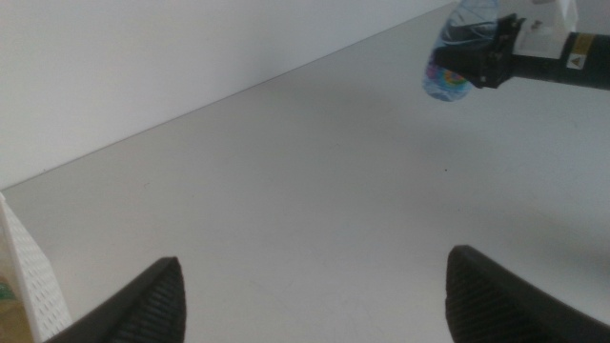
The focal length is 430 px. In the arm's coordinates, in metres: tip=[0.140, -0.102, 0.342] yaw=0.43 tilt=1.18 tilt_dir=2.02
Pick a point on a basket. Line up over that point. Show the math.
Basket: pixel (29, 277)
Where the gripper would land: below the picture
Gap right in the picture: about -0.262 m
Gap up in the picture: about 0.153 m
Picture right, in the arm's axes = (cos(yaw), sin(yaw)) = (cos(0.43), sin(0.43)) = (0.909, 0.417)
Picture up, in the arm's axes = (-sin(yaw), cos(yaw)) = (-0.417, 0.909)
Move = gap right * picture right + gap up * picture up = -0.262 * (0.909, 0.417) + 0.153 * (-0.417, 0.909) = (-0.302, 0.030) m
Goal = tip + move = (0.140, -0.102) + (-0.302, 0.030) = (-0.162, -0.072) m
Distance to move = sqrt((-0.302)^2 + 0.030^2) = 0.303 m
Lined up already (within 0.02 m)? 0.303 >= 0.02, so no
